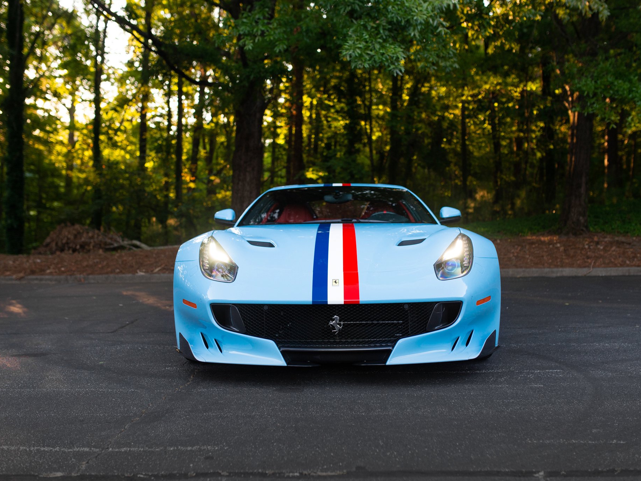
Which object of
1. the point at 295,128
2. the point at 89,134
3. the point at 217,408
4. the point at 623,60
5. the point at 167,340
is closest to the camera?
the point at 217,408

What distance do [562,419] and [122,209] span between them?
22746mm

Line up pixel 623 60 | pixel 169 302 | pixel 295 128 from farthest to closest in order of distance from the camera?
pixel 295 128, pixel 623 60, pixel 169 302

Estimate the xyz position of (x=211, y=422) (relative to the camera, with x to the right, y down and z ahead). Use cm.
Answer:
(-56, 94, 317)

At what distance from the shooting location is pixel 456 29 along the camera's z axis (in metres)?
12.1

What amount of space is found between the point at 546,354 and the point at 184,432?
9.46ft

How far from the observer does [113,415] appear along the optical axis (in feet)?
10.9

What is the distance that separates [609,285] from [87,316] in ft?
23.1

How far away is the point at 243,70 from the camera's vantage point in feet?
36.8

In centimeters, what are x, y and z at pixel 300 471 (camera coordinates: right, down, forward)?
(-8, 95, 252)

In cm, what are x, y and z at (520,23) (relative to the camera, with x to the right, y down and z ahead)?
(475, -515, 1437)

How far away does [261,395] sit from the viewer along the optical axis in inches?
145

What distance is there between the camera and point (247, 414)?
3296 millimetres

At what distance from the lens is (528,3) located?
39.1ft

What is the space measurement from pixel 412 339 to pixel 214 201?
22.1 metres

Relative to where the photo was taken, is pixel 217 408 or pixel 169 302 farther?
pixel 169 302

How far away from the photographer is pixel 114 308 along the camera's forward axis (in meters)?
7.42

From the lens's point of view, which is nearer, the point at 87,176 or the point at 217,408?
the point at 217,408

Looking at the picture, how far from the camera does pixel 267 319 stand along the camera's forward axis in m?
3.77

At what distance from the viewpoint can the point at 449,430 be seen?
2.98 m

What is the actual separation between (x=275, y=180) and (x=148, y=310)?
94.9ft

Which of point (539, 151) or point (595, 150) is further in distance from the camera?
point (595, 150)

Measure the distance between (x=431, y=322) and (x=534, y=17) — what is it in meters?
9.90
